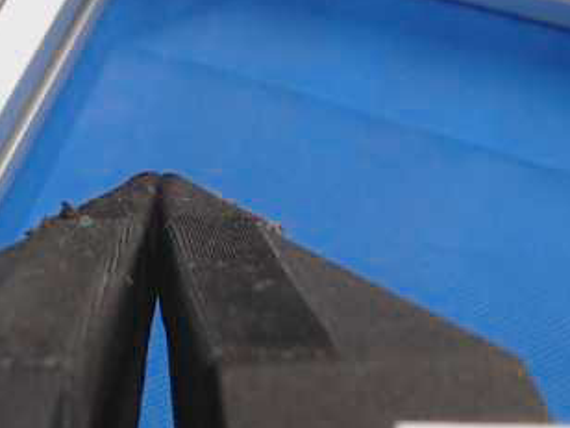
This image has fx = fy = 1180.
Prompt: Determine whether pixel (345, 23) is positioned farther from the camera than pixel (202, 260).
Response: yes

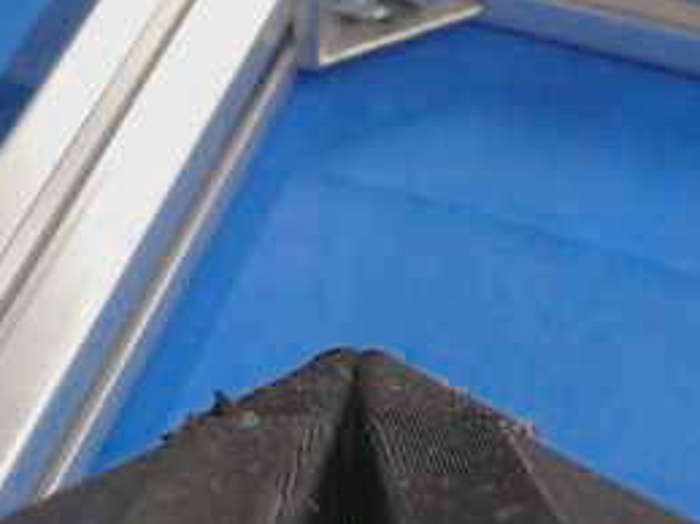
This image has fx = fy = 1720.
Prompt: Determine whether pixel (533, 325) is positioned farther from the camera than pixel (9, 422).
Response: yes

